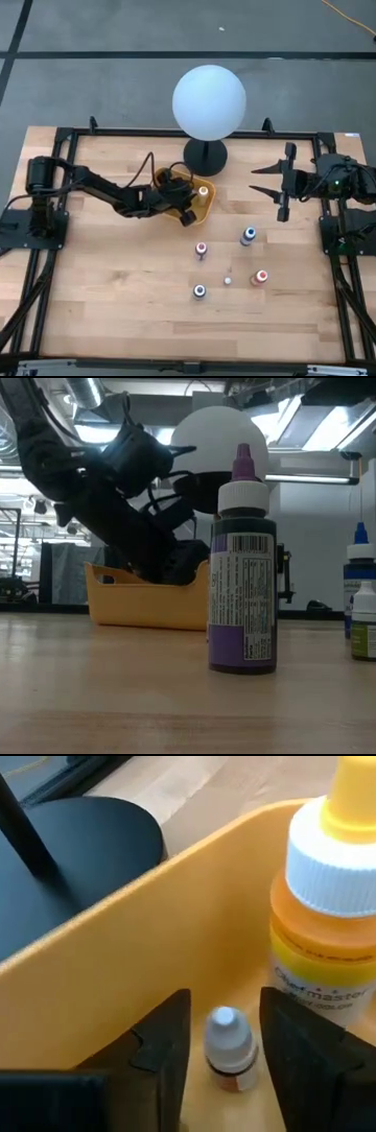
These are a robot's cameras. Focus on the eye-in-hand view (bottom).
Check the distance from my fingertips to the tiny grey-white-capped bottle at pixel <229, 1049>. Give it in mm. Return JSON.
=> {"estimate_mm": 13}
